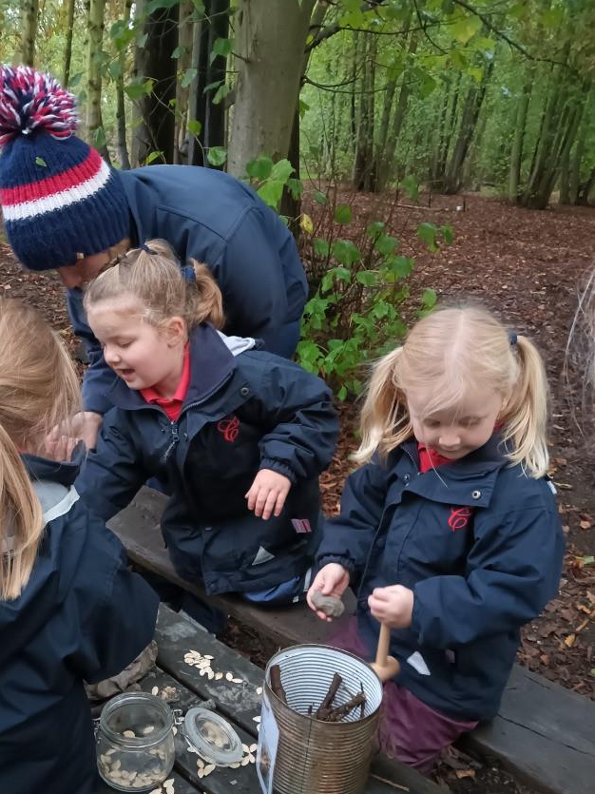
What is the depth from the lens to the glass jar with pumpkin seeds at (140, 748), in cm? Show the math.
Edge pixels: (135, 692), (135, 792)
Real size across the view ≈ 24.3 cm
Apparent size = 792 - 692 = 100 px
Focal length ≈ 720 px
Distance = focal length * real size / apparent size = 720 * 24.3 / 100 = 175.0 cm
